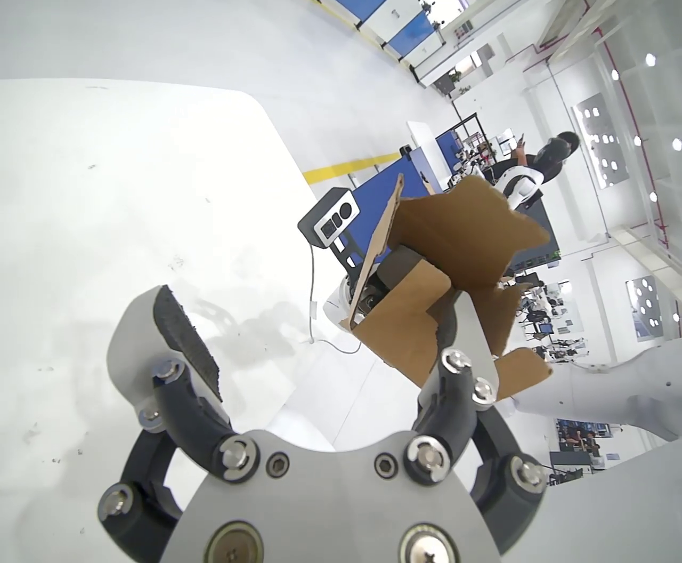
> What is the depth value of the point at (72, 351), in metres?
The point at (72, 351) sits 0.259 m from the camera.
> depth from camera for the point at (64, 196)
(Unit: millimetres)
From the viewpoint of this photo, the point at (64, 196) is 288 mm away.
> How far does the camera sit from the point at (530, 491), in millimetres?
The point at (530, 491) is at a depth of 60 mm.
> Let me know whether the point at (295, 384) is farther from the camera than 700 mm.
No.
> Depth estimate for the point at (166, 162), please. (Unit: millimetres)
The camera is separated from the point at (166, 162) by 399 mm.
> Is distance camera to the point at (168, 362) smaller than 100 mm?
Yes.
